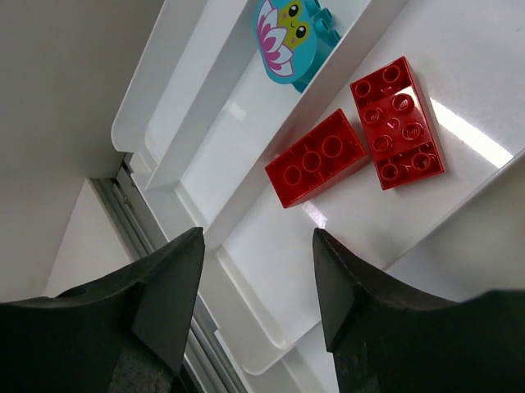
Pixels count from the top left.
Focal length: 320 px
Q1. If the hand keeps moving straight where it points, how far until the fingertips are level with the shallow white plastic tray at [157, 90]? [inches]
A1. 7.8 in

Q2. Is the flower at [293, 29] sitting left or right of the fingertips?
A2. Right

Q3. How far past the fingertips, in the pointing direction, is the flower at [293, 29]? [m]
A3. 0.114 m

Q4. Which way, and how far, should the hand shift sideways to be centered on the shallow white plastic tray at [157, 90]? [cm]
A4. 10.6 cm left

